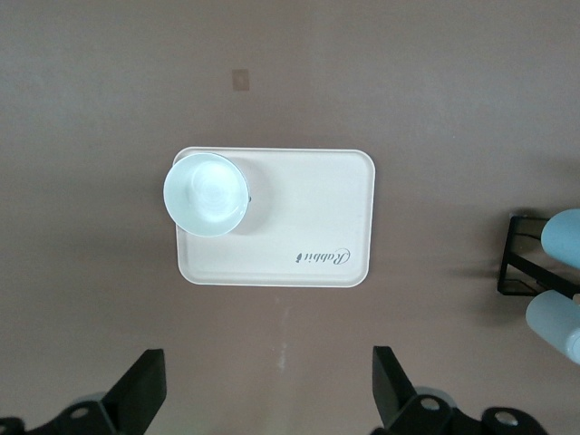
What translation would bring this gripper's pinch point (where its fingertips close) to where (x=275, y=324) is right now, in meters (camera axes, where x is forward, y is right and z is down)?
(0.434, -0.018, 0.114)

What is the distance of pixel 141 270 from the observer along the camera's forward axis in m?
0.579

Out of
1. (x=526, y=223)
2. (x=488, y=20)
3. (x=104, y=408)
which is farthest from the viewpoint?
(x=526, y=223)

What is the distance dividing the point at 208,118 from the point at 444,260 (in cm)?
43.4

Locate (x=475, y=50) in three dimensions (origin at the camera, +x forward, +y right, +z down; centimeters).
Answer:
(49.7, 26.1, -24.5)

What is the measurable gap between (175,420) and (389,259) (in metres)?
0.488

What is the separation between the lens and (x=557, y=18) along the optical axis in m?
0.487

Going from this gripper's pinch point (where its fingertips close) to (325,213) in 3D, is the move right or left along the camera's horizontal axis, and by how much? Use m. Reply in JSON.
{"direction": "right", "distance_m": 0.062}

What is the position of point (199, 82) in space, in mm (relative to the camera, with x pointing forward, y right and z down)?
(512, -136, -204)

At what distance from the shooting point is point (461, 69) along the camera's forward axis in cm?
50.4

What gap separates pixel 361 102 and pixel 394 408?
469mm

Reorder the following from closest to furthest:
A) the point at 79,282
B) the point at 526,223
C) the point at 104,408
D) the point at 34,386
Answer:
1. the point at 104,408
2. the point at 526,223
3. the point at 79,282
4. the point at 34,386

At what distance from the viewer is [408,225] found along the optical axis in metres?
0.557

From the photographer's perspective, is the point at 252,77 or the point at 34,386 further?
the point at 34,386

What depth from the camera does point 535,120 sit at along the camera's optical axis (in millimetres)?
519

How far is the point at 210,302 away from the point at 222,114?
30.5 centimetres

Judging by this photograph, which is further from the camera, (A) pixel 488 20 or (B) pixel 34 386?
(B) pixel 34 386

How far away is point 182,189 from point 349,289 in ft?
1.012

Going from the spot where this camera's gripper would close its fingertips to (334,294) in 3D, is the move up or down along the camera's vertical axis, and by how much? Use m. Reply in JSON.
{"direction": "down", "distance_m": 0.060}

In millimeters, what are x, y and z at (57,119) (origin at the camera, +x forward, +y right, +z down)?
(525, -355, -154)

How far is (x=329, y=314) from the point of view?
23.34 inches

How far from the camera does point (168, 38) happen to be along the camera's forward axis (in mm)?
498

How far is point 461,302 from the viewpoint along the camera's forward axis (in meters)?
0.586

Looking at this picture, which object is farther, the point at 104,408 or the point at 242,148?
the point at 242,148

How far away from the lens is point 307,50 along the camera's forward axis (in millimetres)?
500

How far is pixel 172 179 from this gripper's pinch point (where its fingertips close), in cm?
38.4

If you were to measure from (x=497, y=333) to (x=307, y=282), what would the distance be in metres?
0.339
